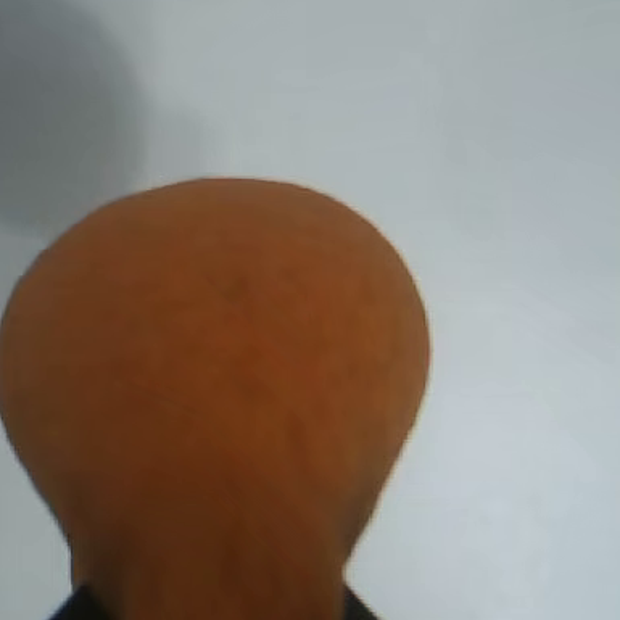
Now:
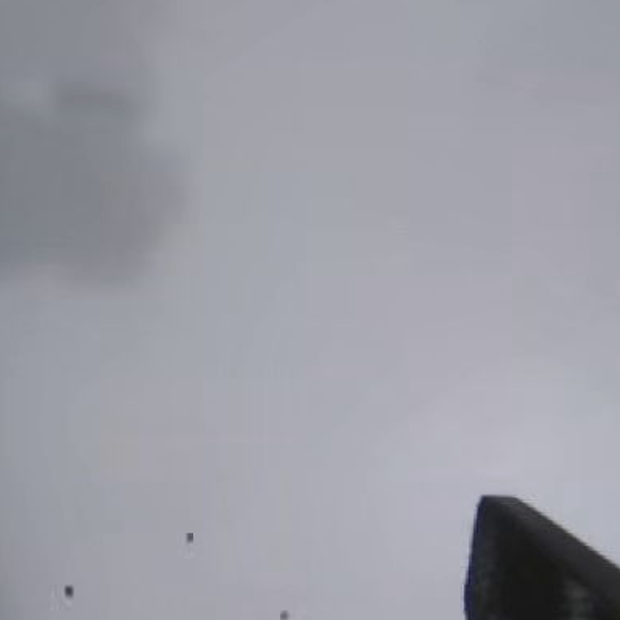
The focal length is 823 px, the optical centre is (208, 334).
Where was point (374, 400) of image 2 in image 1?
[497, 534]
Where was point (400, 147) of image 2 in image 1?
[532, 308]
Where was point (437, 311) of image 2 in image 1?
[559, 457]
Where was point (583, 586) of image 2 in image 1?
on the gripper
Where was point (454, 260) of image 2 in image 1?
[578, 411]
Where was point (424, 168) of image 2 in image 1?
[553, 328]
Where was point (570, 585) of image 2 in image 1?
on the gripper
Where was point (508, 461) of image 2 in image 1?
out of view
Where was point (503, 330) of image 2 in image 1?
out of view
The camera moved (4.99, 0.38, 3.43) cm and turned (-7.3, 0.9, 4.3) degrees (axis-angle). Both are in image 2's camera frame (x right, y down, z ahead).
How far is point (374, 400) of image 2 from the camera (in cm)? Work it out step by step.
In image 1: (497, 534)
Lens distortion: small
Without the rotation = (497, 534) rotated by (7.3, -0.9, -4.3) degrees = (487, 404)
Disparity in x = 487 - 374 = 113 px
Pixels from centre = 487 - 208 = 279 px
Depth = (focal length * move right - pixels from centre * move ahead) / disparity = (823 * 4.99 - 279 * 3.43) / 113 = (4106.77 - 956.97) / 113 = 3149.8 / 113 = 27.9 cm
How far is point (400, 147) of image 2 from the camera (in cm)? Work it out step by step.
In image 1: (532, 308)
Lens distortion: small
Without the rotation = (532, 308) rotated by (7.3, -0.9, -4.3) degrees = (515, 179)
Disparity in x = 515 - 400 = 115 px
Pixels from centre = 515 - 208 = 307 px
Depth = (focal length * move right - pixels from centre * move ahead) / disparity = (823 * 4.99 - 307 * 3.43) / 115 = (4106.77 - 1053.01) / 115 = 3053.76 / 115 = 26.6 cm
